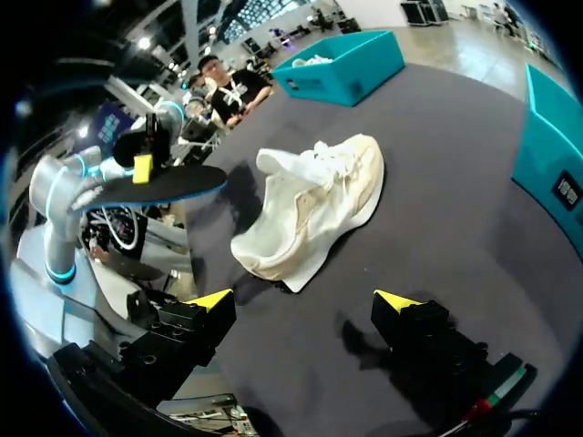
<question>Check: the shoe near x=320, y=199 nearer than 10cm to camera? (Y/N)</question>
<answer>N</answer>
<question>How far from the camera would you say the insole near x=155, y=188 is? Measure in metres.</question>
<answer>0.166m</answer>
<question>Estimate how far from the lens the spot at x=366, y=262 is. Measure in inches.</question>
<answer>10.2in</answer>
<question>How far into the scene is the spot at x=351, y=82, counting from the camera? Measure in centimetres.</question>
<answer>37.3cm</answer>
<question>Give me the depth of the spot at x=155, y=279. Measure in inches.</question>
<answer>83.0in</answer>
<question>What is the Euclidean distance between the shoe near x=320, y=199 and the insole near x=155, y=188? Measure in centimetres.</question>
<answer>19.8cm</answer>
